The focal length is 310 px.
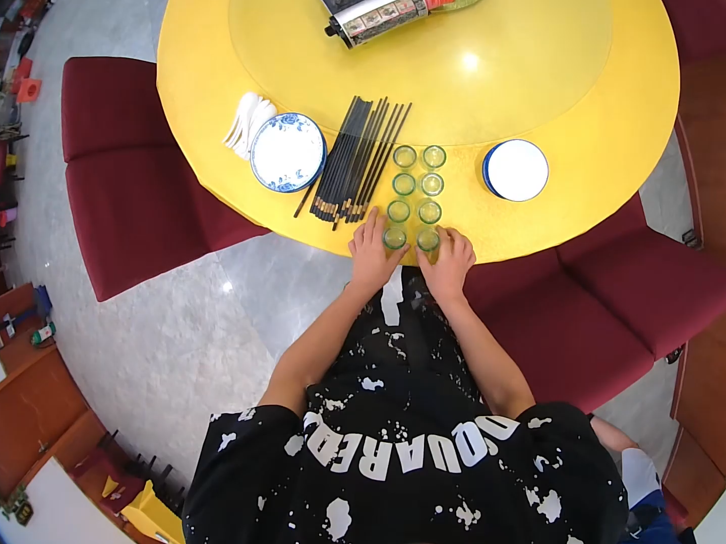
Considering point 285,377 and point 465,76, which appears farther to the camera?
point 465,76

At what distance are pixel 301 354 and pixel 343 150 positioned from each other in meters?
0.405

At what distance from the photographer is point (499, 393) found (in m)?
0.425

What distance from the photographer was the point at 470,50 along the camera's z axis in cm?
51.1

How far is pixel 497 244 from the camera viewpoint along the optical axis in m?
0.612

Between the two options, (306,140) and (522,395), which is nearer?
(522,395)

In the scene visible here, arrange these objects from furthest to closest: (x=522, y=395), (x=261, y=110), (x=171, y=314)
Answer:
(x=171, y=314) → (x=261, y=110) → (x=522, y=395)

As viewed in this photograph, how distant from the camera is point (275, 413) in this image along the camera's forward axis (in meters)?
0.332

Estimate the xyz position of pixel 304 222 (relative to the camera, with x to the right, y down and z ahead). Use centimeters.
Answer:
(-12.6, -10.6, 65.5)

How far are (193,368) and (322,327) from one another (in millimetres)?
1878

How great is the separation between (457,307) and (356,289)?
18.8cm

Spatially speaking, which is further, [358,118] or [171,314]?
[171,314]

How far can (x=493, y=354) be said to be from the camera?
46.6 centimetres

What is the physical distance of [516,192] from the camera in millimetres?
491

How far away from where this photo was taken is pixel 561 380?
0.645 m

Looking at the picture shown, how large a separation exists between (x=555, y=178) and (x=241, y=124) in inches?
27.57

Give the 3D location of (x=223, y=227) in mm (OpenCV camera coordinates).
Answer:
(-441, -137, 904)

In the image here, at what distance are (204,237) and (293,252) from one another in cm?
62.1

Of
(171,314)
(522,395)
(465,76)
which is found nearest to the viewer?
(522,395)

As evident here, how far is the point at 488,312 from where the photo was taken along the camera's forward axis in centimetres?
100.0

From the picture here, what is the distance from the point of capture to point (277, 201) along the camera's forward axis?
0.646 meters

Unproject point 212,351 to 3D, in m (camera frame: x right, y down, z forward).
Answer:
(-0.971, 0.498, 1.776)

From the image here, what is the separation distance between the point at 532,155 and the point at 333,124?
0.395 meters
